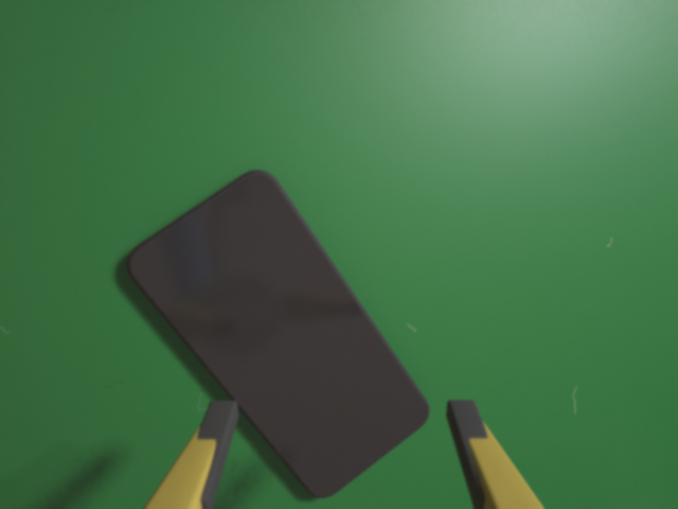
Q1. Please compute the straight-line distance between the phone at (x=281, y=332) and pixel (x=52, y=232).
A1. 9.8 centimetres

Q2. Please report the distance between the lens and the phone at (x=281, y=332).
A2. 19.8 centimetres

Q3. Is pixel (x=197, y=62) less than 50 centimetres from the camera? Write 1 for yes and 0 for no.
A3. 1

